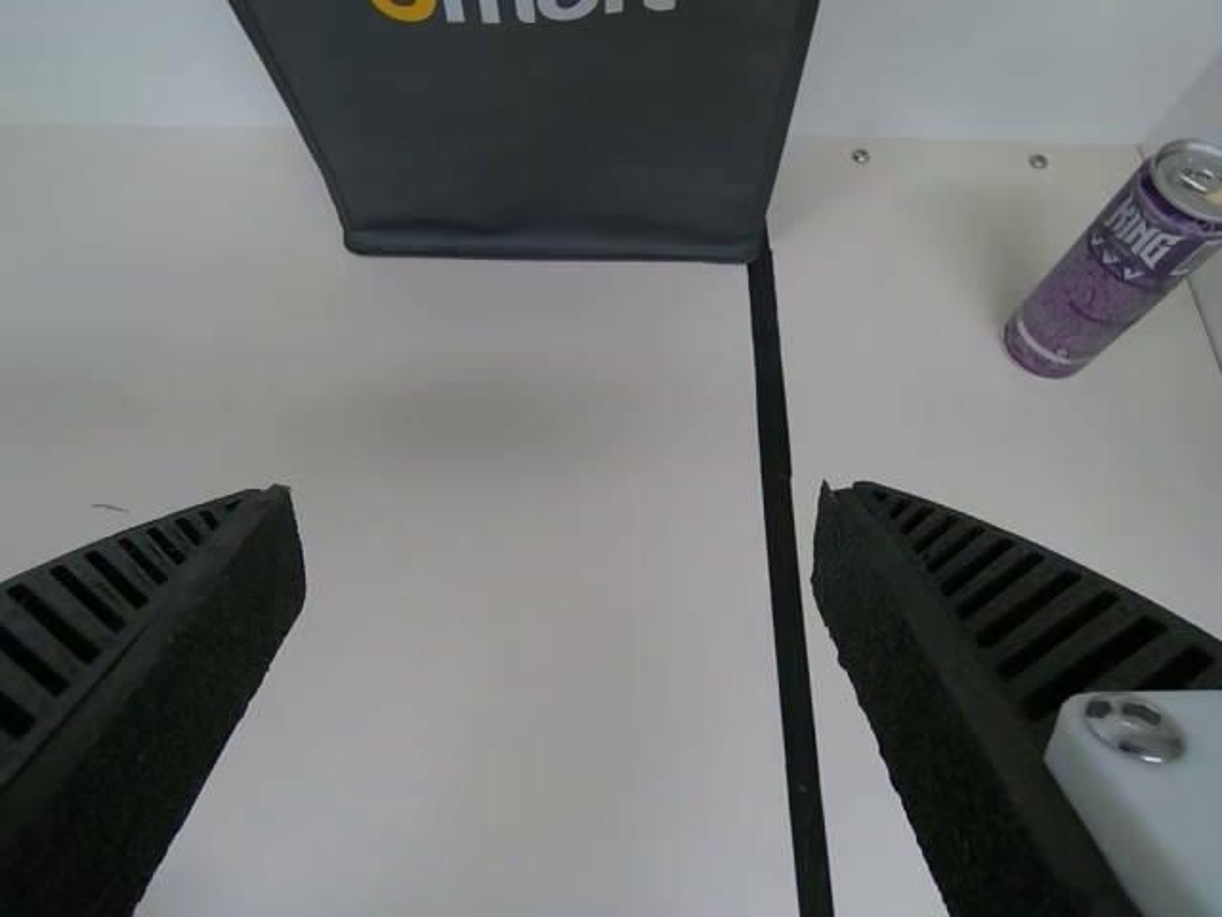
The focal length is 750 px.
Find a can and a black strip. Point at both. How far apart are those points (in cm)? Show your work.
Can: at (1156, 234), depth: about 38.3 cm
Black strip: at (812, 868), depth: about 38.1 cm
Offset in the image plane: about 37.1 cm
Depth offset = 38.3 - 38.1 = 0.2 cm
Total distance = sqrt(offset in the image plane^2 + depth offset^2) = sqrt(37.1^2 + 0.2^2) = 37.1 cm
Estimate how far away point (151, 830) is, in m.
0.075
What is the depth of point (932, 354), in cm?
50.9
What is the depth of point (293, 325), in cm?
51.2
